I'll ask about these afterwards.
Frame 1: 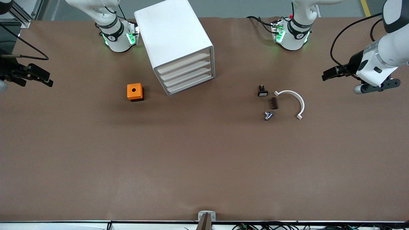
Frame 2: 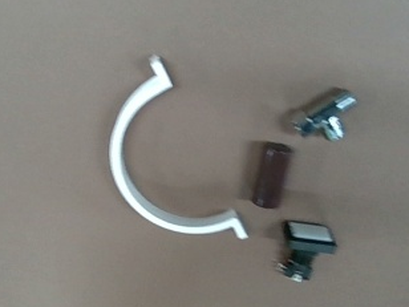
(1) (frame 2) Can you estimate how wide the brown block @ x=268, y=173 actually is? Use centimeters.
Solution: roughly 3.1 centimetres
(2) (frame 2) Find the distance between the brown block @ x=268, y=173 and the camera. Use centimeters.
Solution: roughly 50.1 centimetres
